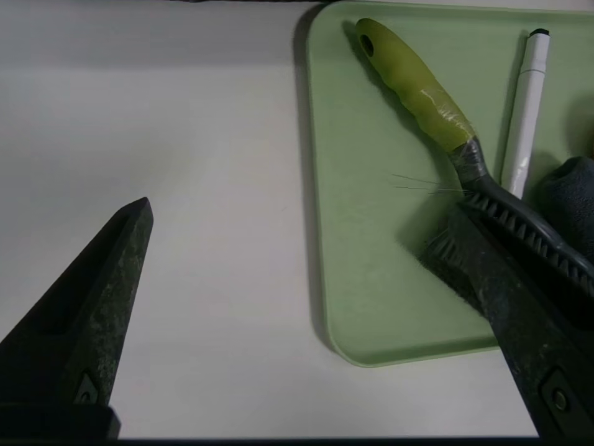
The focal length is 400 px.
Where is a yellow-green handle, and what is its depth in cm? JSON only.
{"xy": [402, 70], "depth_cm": 28.4}
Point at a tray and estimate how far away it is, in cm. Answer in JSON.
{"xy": [397, 317], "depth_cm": 30.6}
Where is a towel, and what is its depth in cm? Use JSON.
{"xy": [590, 210], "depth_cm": 29.0}
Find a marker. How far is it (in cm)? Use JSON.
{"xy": [532, 68], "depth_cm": 31.7}
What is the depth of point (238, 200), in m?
0.29
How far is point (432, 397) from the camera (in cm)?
31.1
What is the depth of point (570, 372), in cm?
7.2
